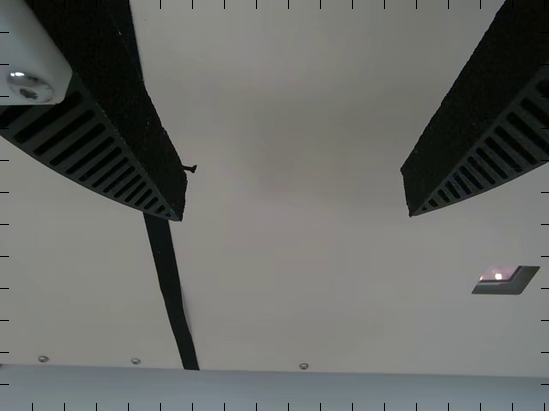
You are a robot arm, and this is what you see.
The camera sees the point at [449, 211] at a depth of 34.0 centimetres.
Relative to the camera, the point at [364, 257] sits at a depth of 37.8 centimetres.
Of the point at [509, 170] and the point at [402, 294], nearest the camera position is the point at [509, 170].
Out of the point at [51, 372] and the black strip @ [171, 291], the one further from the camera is the point at [51, 372].
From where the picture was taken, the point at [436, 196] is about 10.4 centimetres away.
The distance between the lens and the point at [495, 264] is 38.4 centimetres.
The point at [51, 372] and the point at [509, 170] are 68.5 centimetres apart.
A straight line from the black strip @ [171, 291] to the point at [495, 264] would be 38.3 centimetres long.
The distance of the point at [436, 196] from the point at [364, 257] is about 28.5 centimetres.
